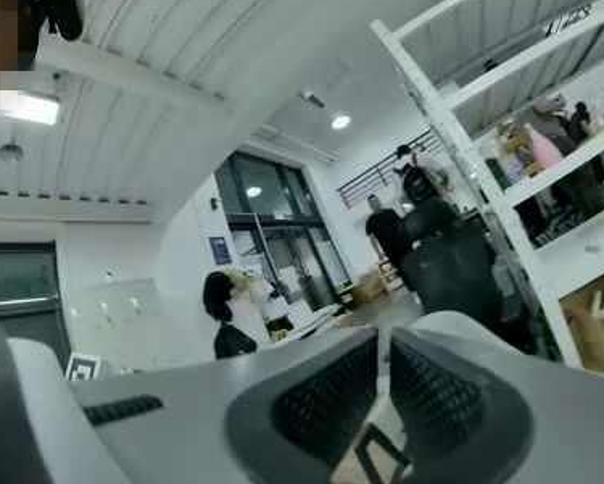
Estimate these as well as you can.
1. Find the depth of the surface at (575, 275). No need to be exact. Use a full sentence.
The depth of the surface at (575, 275) is 47 cm.
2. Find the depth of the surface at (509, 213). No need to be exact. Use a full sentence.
The depth of the surface at (509, 213) is 58 cm.
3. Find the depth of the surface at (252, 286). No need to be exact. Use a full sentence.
The depth of the surface at (252, 286) is 357 cm.
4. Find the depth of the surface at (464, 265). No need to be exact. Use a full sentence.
The depth of the surface at (464, 265) is 102 cm.
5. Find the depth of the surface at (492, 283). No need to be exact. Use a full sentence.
The depth of the surface at (492, 283) is 91 cm.
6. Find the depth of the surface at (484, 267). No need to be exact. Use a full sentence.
The depth of the surface at (484, 267) is 94 cm.
